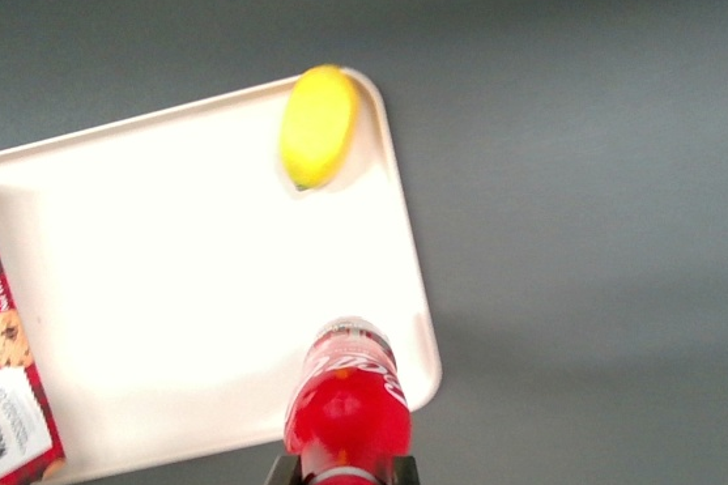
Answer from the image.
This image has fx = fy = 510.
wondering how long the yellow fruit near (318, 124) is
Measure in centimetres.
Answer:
8.1
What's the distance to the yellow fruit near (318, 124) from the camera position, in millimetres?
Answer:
320
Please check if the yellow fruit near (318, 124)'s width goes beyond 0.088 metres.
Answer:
no
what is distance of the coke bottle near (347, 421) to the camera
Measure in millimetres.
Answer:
166
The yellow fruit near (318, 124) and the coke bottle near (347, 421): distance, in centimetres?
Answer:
22.0
